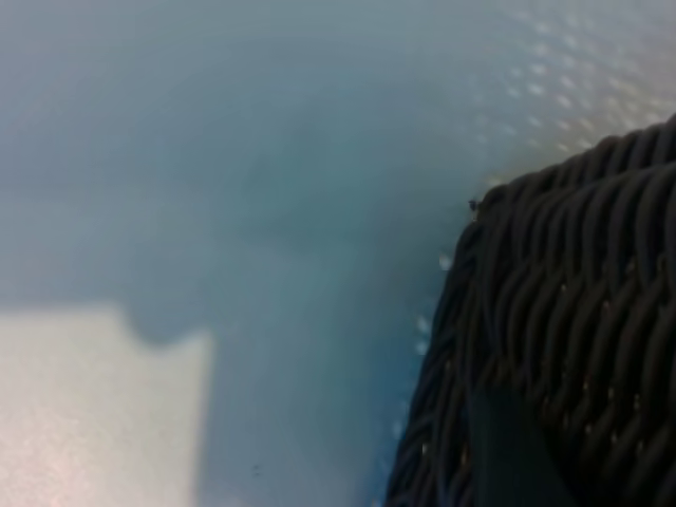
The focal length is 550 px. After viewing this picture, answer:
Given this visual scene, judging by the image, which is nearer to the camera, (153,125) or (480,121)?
(153,125)

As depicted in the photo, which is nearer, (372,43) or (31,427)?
(31,427)

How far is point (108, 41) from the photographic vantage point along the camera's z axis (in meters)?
0.108

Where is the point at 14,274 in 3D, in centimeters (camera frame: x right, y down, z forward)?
(-6.5, 0.7, 10.8)

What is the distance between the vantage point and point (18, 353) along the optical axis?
0.112m

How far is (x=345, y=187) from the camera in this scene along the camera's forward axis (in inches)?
5.50

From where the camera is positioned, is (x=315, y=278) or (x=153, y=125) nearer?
(x=153, y=125)

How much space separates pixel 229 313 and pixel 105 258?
31 mm

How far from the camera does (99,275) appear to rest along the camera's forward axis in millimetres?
116

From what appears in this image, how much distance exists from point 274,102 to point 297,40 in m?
0.015

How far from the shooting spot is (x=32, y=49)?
103 millimetres

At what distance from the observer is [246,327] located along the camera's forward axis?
135 millimetres

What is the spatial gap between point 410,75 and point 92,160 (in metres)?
0.079

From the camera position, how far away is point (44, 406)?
0.117 m

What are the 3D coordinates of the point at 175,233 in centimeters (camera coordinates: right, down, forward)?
(-3.8, -0.1, 12.2)

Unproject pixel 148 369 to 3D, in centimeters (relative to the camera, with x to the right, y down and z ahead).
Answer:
(-4.5, 3.0, 12.6)

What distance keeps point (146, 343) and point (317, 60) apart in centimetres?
7.7

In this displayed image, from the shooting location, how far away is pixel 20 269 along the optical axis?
10.8 centimetres

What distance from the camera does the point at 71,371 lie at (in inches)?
4.63

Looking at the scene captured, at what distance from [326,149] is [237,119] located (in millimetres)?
23

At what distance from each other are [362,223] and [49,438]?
0.087 meters
